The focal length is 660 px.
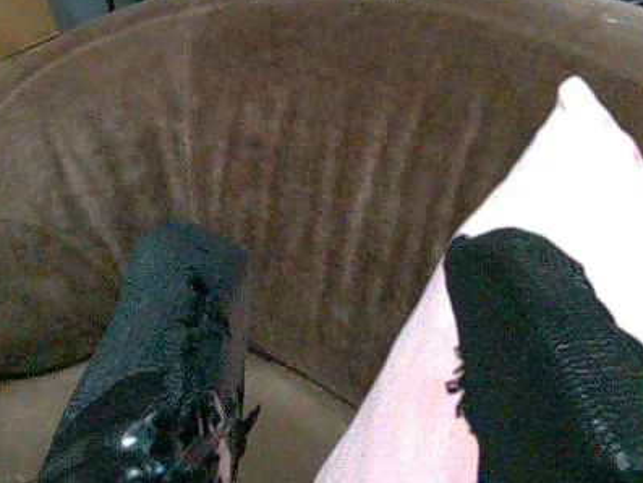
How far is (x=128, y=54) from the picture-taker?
60.1 cm

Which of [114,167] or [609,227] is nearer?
[609,227]

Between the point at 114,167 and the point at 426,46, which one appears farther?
the point at 114,167

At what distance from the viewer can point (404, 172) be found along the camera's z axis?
1.657 feet

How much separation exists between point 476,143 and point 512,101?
0.123 ft

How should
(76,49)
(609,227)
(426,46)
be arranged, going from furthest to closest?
(76,49) > (426,46) > (609,227)

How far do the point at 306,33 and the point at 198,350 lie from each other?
1.708ft

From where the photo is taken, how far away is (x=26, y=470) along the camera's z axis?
1.873ft

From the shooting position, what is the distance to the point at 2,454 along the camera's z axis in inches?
23.11

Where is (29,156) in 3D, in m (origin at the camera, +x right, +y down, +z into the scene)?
(-0.270, -0.078, 0.593)

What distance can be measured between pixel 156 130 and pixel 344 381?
11.33 inches

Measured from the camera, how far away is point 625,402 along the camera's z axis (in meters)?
0.065

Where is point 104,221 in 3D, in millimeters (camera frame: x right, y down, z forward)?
(-208, -19, 622)

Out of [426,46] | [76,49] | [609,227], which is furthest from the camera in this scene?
[76,49]

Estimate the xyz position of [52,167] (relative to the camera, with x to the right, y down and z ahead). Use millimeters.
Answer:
(-250, -68, 599)

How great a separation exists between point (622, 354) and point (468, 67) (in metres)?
0.434

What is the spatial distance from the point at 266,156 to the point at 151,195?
0.414ft

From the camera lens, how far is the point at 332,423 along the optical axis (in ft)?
1.998

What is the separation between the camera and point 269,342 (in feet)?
2.125

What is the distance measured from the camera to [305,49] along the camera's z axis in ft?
1.806

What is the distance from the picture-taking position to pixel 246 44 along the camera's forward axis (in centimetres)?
57.6

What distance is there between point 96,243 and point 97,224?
0.066 feet

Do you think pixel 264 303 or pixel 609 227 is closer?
pixel 609 227
